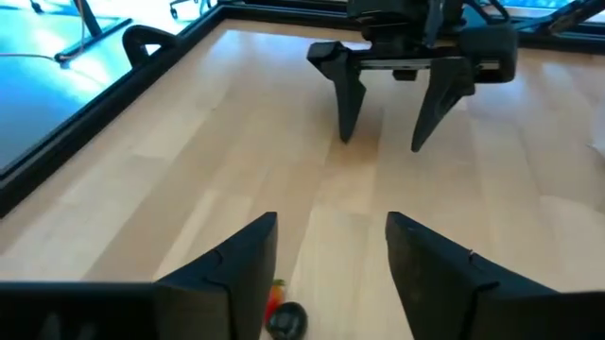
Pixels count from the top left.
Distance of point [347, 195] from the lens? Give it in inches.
10.2 in.

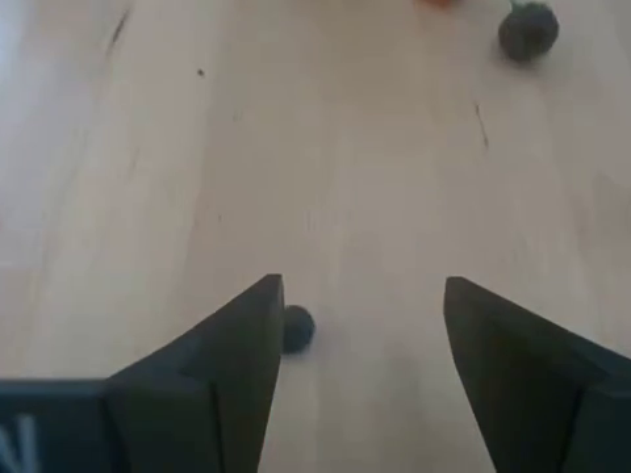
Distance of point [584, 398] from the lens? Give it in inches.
2.2 in.

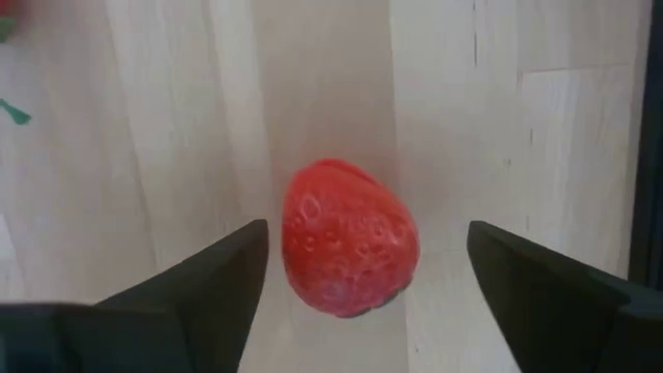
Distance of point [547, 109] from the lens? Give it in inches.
5.2 in.

